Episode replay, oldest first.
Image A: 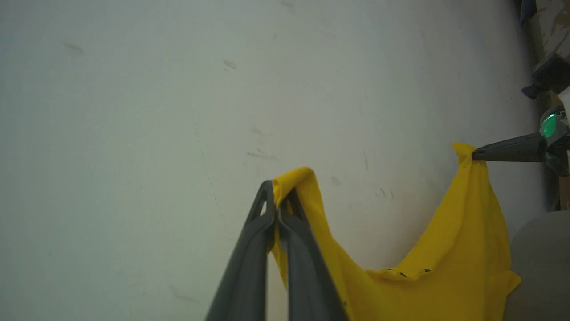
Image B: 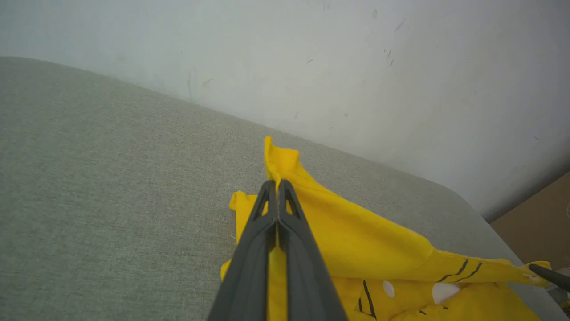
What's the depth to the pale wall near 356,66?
approximately 50.5 cm
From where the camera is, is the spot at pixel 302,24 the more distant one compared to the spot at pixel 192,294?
yes
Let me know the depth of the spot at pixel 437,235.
approximately 34.4 cm
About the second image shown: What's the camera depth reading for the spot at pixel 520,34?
approximately 47.9 cm
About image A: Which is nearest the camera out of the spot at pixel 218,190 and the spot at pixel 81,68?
the spot at pixel 218,190
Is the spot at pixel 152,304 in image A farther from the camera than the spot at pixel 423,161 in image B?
no
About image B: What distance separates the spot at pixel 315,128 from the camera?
approximately 60.2 cm
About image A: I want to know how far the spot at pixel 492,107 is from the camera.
approximately 42.1 cm
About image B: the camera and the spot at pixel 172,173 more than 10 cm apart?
yes
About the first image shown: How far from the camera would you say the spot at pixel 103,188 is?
approximately 21.0 cm
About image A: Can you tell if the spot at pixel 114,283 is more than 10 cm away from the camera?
yes
